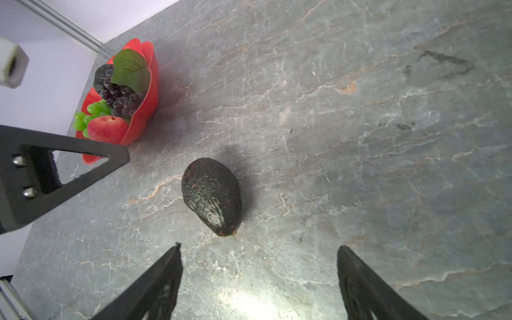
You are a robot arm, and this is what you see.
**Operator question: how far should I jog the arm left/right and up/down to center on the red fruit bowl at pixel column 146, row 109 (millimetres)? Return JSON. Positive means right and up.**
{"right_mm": -192, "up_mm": 12}

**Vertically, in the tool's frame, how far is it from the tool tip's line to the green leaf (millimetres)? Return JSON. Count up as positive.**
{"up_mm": 60}

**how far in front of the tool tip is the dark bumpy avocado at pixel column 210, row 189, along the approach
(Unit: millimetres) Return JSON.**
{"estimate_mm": 89}

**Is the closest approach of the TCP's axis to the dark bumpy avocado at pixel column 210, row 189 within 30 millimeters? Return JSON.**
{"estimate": false}

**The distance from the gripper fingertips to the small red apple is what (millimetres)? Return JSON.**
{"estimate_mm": 321}

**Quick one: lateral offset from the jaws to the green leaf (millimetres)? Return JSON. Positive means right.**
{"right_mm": -243}

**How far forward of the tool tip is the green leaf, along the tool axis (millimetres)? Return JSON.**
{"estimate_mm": 315}

